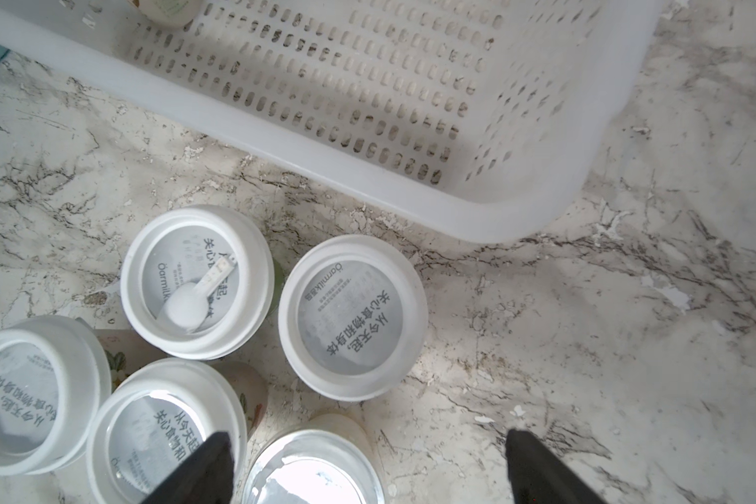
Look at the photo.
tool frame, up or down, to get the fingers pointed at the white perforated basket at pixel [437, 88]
up
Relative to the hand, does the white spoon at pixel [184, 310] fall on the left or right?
left
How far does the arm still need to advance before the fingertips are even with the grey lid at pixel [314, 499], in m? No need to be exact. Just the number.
0.03
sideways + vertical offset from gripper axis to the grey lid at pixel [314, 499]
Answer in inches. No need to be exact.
left by 1, then down by 3
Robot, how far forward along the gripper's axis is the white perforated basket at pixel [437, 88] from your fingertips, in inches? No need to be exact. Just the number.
8
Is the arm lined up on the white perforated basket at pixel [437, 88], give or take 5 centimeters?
No.
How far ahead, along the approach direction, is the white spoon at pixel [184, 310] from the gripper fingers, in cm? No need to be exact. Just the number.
7
